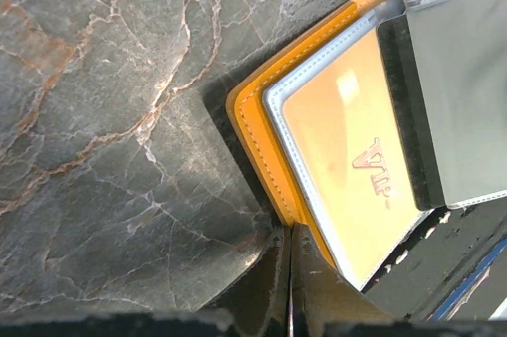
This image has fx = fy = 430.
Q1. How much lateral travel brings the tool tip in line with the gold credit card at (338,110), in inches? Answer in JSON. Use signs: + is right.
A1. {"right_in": 0.6}

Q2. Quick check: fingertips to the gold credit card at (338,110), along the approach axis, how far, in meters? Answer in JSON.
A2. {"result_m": 0.024}

